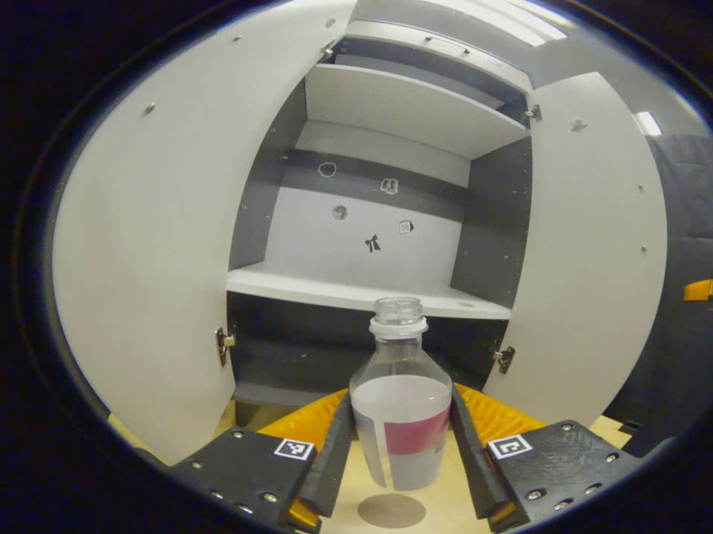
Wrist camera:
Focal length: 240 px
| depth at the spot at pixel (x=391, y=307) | 12 cm. |
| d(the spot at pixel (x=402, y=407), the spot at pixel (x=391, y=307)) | 7 cm. |
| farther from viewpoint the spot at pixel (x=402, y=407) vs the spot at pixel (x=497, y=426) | The spot at pixel (x=402, y=407). |
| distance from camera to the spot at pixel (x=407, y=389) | 11 cm. |
